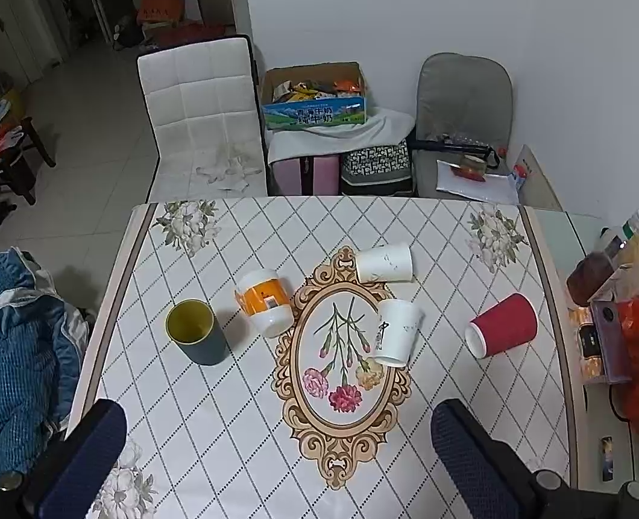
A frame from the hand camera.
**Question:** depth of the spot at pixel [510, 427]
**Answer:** approx. 485 millimeters

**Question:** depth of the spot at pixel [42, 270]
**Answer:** approx. 1031 millimeters

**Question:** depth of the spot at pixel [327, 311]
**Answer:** approx. 600 millimeters

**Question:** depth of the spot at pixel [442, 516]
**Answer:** approx. 410 millimeters

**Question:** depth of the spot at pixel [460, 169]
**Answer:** approx. 1209 millimeters

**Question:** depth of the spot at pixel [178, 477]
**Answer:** approx. 436 millimeters

